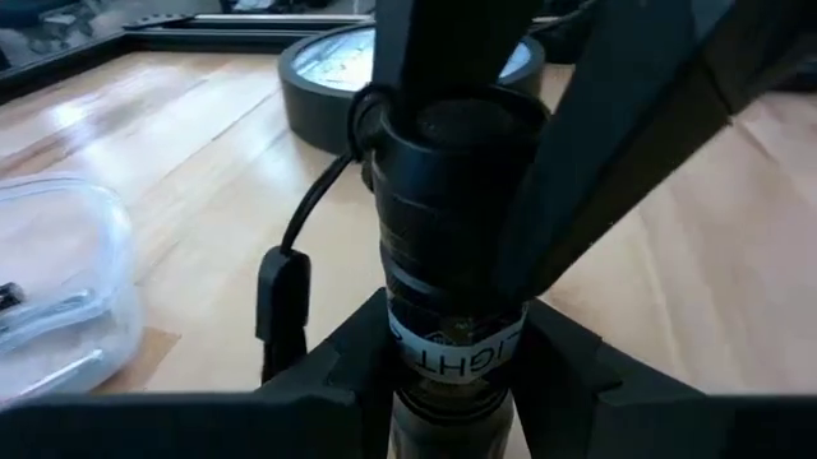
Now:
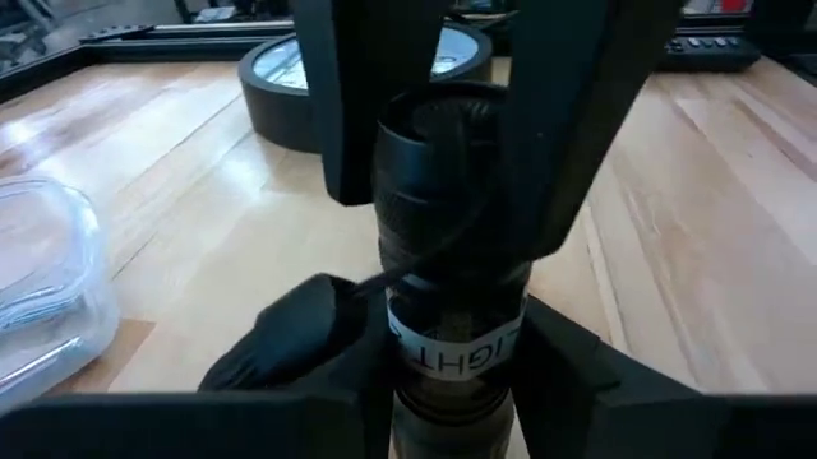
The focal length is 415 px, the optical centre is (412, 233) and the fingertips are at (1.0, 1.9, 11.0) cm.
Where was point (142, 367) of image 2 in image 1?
[164, 385]
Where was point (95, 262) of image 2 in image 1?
[122, 264]
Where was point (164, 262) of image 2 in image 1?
[192, 267]
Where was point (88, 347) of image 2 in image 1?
[110, 361]
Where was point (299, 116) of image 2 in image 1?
[333, 116]
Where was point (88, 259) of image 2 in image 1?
[116, 262]
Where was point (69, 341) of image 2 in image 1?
[91, 353]
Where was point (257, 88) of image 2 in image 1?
[293, 85]
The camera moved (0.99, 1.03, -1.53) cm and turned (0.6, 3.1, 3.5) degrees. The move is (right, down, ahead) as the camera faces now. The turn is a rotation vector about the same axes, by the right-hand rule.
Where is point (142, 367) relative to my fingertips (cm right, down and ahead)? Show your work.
In image 1: (164, 385)
Lens distortion: small
Corrected for the turn = (164, 385) rotated by (-0.6, -3.1, -3.5) degrees = (142, 411)
Parallax in y = 411 - 367 = 44 px
Pixels from centre = 411 - 233 = 178 px
Depth = (focal length * move down - pixels from centre * move ahead) / parallax = (415 * 1.03 - 178 * (-1.53)) / 44 = (427.45 - (-272.34)) / 44 = 699.79 / 44 = 15.9 cm
Right of the camera ≈ -10.5 cm
Down from the camera ≈ 5.2 cm
Offset = (right, down, depth) - fingertips = (-10.5, 5.2, 15.9) - (1.0, 1.9, 11.0) = (-11.5, 3.3, 4.9) cm
If I closed now, would that point be between the fingertips? no
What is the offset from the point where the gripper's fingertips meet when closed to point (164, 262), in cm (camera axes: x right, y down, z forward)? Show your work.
In image 1: (192, 267)
Lens distortion: small
Corrected for the turn = (192, 267) rotated by (-0.6, -3.1, -3.5) degrees = (165, 287)
Parallax in y = 287 - 262 = 25 px
Pixels from centre = 287 - 233 = 54 px
Depth = (focal length * move down - pixels from centre * move ahead) / parallax = (415 * 1.03 - 54 * (-1.53)) / 25 = (427.45 - (-82.62)) / 25 = 510.07 / 25 = 20.4 cm
Right of the camera = (x - centre x) * depth / focal length = (164 - 412) * 20.4 / 415 = -12.2 cm
Down from the camera = (y - centre y) * depth / focal length = (262 - 233) * 20.4 / 415 = 1.4 cm
Offset = (right, down, depth) - fingertips = (-12.2, 1.4, 20.4) - (1.0, 1.9, 11.0) = (-13.2, -0.5, 9.4) cm
If I closed now, would that point be between the fingertips? no
